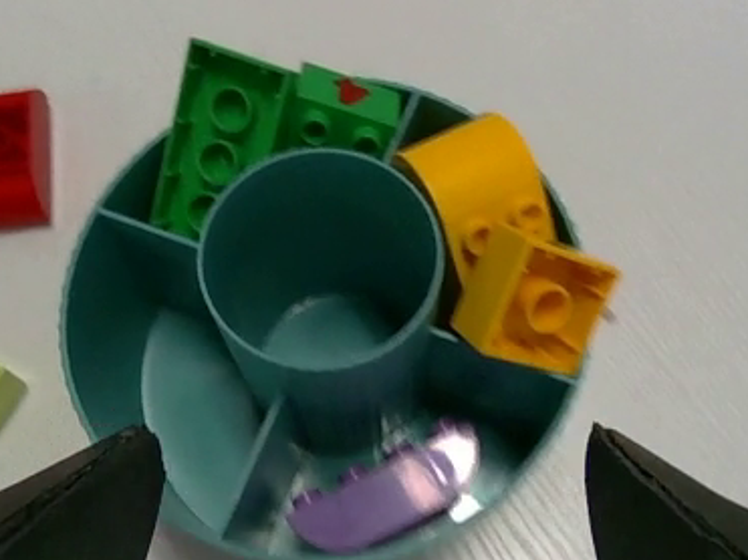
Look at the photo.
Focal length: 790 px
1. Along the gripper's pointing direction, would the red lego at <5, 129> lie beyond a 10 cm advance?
yes
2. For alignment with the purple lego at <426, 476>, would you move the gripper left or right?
Should be right.
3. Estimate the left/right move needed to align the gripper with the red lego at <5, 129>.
I'd say 16.1 cm left.
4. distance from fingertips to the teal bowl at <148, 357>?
Close to 15.0 cm.
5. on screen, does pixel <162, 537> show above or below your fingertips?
In the frame, pixel <162, 537> is below the fingertips.
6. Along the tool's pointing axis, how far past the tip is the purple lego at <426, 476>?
Around 3.7 cm to go.
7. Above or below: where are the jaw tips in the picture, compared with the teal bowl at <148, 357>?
The jaw tips appear below the teal bowl at <148, 357> in the picture.
